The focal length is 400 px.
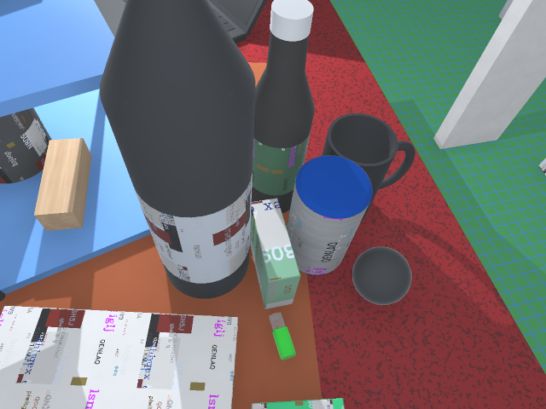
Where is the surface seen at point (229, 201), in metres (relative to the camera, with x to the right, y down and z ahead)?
(-0.030, -0.002, 0.276)

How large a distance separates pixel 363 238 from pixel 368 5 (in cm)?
219.2

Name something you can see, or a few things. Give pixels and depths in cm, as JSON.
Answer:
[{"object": "bottle", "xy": [282, 105], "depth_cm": 33.2}, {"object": "block", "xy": [64, 185], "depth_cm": 41.5}, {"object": "can", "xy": [327, 211], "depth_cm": 32.4}, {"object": "ball", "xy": [381, 275], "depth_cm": 37.1}]

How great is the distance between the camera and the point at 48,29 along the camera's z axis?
0.944 feet

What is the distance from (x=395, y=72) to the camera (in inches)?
76.90

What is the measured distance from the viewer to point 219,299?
1.320 ft

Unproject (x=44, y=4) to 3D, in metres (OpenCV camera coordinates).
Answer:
(-0.172, -0.151, 0.304)

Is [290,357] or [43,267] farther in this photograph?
[43,267]

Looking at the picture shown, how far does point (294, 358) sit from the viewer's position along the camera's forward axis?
1.234 ft

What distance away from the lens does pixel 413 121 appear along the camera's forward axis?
1772 mm

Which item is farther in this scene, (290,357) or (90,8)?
(290,357)

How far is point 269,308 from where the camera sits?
15.69 inches

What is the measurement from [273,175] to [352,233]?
0.318 feet

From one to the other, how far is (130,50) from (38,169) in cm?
32.4

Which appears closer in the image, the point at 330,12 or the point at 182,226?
the point at 182,226

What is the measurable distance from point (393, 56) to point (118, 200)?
6.242ft

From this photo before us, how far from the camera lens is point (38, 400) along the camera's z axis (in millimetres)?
325

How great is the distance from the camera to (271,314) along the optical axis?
387 millimetres
